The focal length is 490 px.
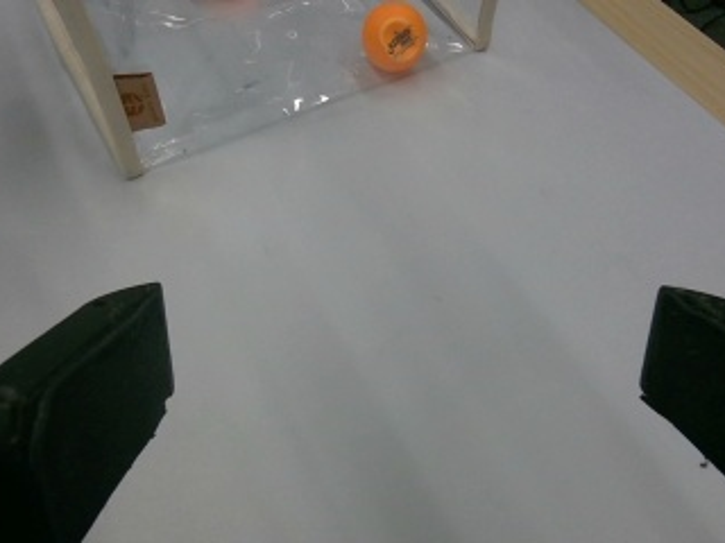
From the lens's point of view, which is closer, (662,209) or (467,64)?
(662,209)

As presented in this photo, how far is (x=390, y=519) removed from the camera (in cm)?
20.1

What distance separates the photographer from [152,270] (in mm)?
246

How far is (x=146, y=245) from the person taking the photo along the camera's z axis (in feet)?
0.828

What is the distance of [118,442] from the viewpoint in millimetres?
70

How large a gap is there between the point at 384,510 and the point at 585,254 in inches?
6.60

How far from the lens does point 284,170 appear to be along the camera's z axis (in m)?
0.279

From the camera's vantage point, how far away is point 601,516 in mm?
205

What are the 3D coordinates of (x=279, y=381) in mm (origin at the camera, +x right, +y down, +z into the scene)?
(-38, 50, 224)

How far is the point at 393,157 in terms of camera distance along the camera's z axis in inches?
11.36

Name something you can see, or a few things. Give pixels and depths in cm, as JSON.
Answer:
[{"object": "bag", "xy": [225, 78], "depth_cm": 31.1}, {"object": "small brown label", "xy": [139, 102], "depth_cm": 24.1}, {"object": "ball", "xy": [395, 37], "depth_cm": 29.5}]

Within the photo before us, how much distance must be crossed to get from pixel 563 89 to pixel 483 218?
12.4cm

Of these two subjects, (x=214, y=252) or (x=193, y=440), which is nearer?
(x=193, y=440)

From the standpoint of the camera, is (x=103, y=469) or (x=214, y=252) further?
(x=214, y=252)

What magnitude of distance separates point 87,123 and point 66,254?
8.9 cm

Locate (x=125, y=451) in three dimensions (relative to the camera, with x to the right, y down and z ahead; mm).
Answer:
(-34, 26, 71)

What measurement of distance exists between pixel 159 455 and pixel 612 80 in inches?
13.87

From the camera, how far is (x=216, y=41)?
32.6 centimetres
